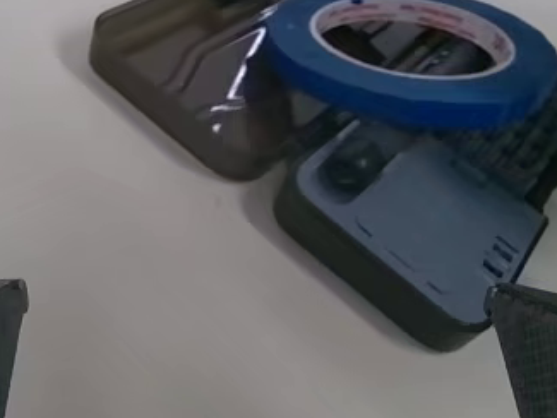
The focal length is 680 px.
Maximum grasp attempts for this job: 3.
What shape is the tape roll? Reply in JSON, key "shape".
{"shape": "ring"}
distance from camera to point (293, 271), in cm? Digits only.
21.7
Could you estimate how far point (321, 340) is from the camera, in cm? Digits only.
20.3
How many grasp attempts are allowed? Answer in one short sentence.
Up to 3 grasp attempts are allowed.
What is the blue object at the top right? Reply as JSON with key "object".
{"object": "roll of tape"}
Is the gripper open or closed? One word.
Open
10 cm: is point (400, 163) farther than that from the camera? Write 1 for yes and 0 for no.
1
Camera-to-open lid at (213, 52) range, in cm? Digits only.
26.2
